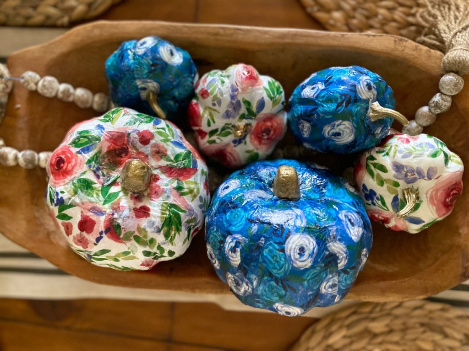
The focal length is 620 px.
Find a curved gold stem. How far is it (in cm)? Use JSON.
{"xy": [385, 113], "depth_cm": 46.4}
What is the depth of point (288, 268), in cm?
44.2
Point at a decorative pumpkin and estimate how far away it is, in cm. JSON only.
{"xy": [287, 235], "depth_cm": 44.2}
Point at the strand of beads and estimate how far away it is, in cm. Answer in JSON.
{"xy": [64, 91], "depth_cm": 56.0}
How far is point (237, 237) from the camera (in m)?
0.45
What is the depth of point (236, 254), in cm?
45.4
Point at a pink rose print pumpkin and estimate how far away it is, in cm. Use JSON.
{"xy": [128, 190], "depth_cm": 47.1}
